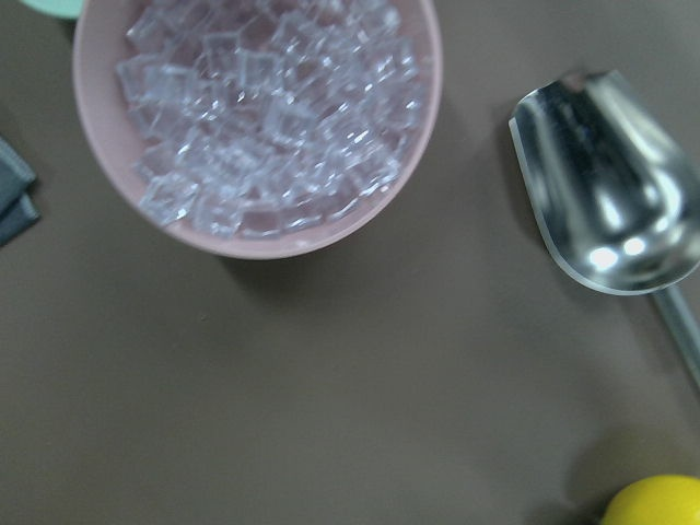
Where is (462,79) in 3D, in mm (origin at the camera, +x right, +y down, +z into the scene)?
(76, -125, 348)

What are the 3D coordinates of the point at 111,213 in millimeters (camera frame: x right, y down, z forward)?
(-185, -36, 389)

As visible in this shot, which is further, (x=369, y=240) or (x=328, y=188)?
(x=369, y=240)

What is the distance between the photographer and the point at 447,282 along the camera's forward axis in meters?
0.37

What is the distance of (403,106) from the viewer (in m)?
0.30

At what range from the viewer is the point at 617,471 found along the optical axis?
0.37m

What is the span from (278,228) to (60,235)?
0.20 metres

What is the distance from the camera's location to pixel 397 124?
30.1 centimetres

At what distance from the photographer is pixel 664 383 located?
36.0cm

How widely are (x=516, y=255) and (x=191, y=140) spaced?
0.762 feet

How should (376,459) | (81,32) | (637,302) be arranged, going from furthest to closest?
(376,459) > (637,302) > (81,32)

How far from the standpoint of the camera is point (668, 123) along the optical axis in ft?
1.11

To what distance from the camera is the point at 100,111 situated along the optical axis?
291 millimetres

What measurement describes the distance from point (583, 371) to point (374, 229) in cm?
18.3

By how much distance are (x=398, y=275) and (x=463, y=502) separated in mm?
184

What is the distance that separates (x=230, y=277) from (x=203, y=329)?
48 mm

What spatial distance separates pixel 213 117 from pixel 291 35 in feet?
0.24

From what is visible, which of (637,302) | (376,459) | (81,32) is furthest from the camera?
(376,459)

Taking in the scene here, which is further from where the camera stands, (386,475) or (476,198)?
(386,475)

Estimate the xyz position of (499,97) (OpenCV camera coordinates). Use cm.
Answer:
(10.1, -11.2, 34.7)

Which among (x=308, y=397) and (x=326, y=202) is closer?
(x=326, y=202)

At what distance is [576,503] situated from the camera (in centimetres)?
37.9

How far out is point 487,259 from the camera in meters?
0.36
